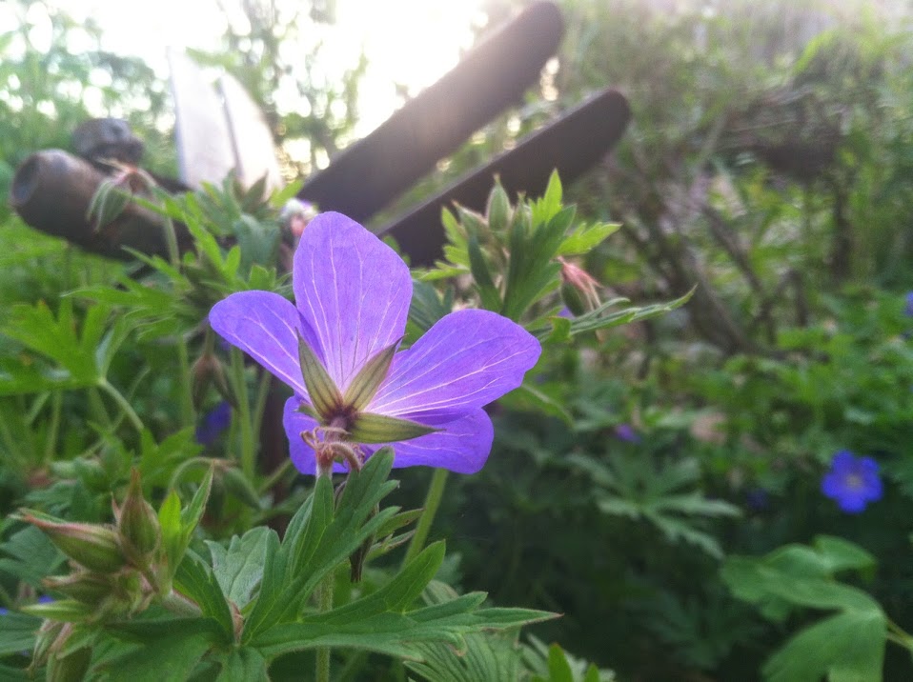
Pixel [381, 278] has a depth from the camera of 11.4 centimetres.
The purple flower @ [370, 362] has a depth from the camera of 11.5 centimetres.
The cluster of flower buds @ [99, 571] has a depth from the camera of 10.3 centimetres.
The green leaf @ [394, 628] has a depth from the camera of 10.9 centimetres.
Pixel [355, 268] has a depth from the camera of 11.3 centimetres.
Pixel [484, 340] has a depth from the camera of 11.1 centimetres.
